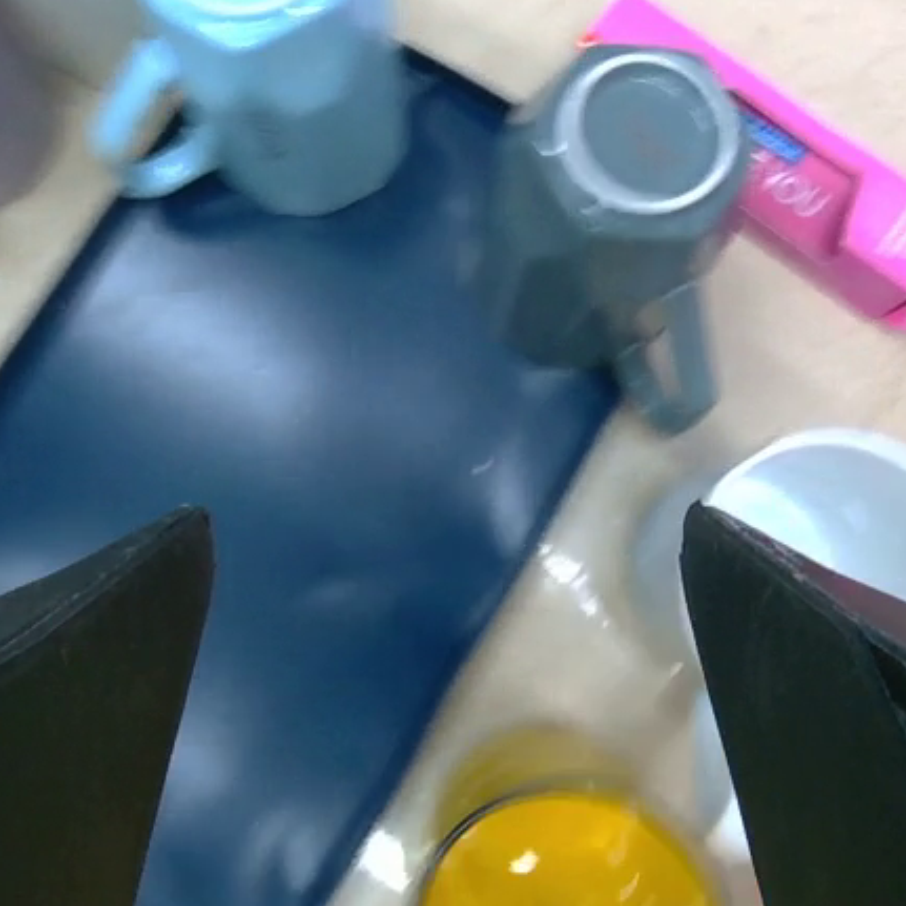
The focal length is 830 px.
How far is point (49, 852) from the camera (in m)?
0.09
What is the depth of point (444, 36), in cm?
34.9
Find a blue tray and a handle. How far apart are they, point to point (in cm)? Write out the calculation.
Blue tray: at (301, 379), depth ≈ 32.9 cm
Handle: at (148, 74), depth ≈ 26.1 cm
Difference in the image plane ≈ 10.0 cm
Depth difference = 32.9 − 26.1 = 6.8 cm
Total distance = √(difference in the image plane² + depth difference²) = √(10.0² + 6.8²) = 12.1 cm
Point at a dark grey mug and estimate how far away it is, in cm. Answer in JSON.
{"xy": [625, 158], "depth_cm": 22.2}
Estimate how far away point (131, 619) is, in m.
0.11
